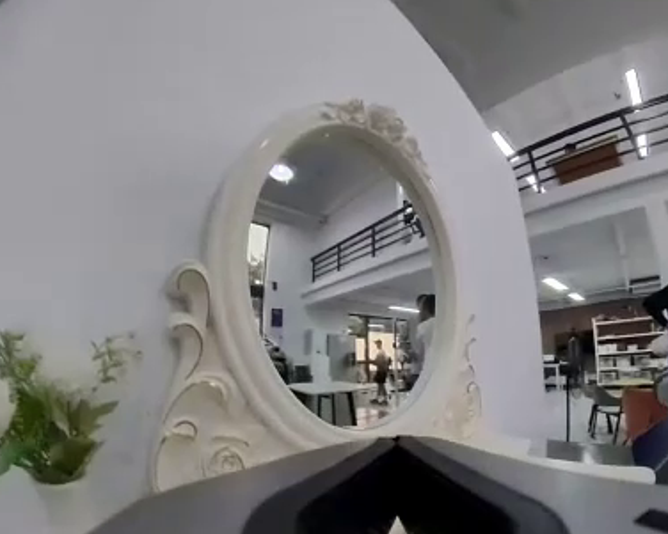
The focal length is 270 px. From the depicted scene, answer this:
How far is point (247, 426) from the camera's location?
30.1 centimetres

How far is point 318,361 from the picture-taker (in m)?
0.42

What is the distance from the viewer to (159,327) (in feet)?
0.96

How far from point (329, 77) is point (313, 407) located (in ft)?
2.15

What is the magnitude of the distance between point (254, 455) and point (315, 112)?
557mm

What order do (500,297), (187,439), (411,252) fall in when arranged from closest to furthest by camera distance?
(187,439)
(411,252)
(500,297)

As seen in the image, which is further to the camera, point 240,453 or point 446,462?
point 240,453

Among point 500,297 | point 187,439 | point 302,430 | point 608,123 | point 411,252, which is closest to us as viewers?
point 187,439

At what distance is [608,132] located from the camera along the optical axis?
2.17 meters

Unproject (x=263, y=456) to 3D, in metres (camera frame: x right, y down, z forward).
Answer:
(-0.101, 0.240, 0.299)

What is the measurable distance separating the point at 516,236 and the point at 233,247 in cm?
117.4

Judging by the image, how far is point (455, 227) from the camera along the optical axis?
0.67m

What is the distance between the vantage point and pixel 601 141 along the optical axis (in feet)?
7.45

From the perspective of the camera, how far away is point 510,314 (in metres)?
0.79

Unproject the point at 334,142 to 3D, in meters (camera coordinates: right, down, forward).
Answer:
(-0.004, -0.251, 0.531)

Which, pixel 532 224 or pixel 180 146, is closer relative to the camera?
pixel 180 146

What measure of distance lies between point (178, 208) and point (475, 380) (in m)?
0.69

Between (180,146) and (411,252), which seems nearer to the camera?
(180,146)

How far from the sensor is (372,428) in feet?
1.35

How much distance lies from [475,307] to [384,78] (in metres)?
0.69

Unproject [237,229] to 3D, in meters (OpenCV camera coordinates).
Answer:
(-0.130, -0.051, 0.363)

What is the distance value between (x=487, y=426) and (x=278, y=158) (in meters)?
0.77

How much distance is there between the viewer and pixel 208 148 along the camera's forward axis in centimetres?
37.8
